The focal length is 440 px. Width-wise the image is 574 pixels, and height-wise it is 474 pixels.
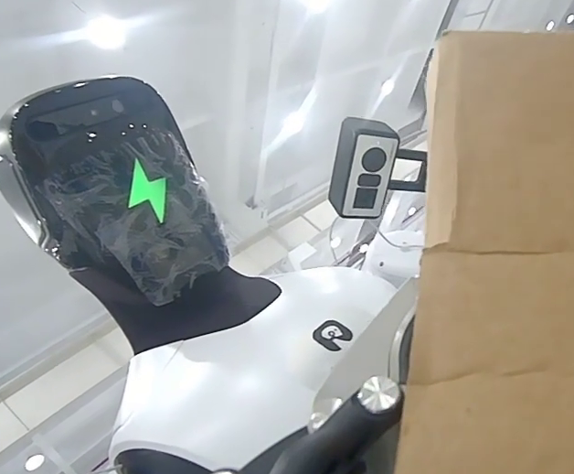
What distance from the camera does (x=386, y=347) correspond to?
92 mm

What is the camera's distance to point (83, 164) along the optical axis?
44.8 centimetres

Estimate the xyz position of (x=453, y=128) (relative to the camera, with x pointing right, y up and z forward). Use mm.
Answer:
(40, 27, 100)

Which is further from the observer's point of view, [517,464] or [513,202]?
[513,202]

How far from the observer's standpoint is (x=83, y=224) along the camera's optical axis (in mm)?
451

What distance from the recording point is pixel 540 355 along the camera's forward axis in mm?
61

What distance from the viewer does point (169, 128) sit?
50.2 centimetres

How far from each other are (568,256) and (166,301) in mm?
447

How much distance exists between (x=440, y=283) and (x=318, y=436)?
3.6cm

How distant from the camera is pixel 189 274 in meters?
0.49

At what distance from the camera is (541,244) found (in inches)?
3.03

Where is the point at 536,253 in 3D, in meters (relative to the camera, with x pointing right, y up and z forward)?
(0.048, -0.003, 0.076)

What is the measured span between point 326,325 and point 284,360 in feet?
0.17

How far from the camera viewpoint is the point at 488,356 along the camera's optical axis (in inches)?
2.50

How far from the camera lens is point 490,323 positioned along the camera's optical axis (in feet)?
0.22

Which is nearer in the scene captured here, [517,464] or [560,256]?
[517,464]

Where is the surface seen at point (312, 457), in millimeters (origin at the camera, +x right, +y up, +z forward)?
(5, -38, 76)

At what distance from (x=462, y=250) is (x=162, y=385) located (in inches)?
16.01

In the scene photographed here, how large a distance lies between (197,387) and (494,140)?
37.2cm

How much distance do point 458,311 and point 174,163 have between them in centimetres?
45.0
